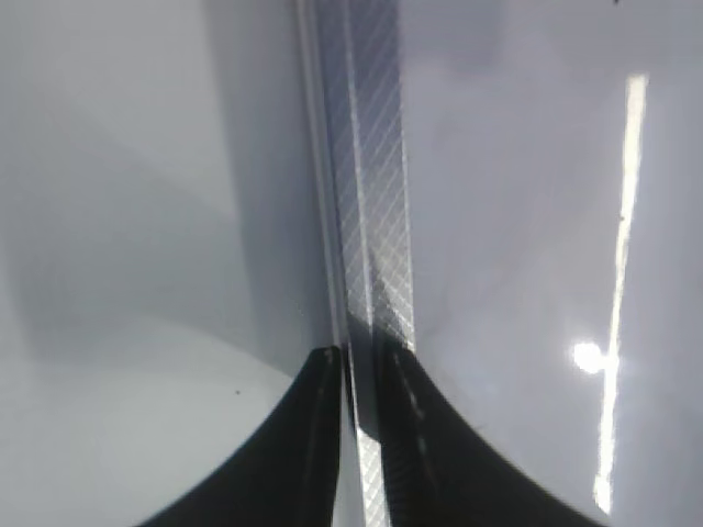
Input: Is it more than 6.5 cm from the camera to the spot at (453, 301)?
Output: Yes
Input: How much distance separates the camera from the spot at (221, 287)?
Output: 11.7 cm
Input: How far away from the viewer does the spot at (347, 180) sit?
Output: 10.4 cm
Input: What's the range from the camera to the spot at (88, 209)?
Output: 10.5 cm
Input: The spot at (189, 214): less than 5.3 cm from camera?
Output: No
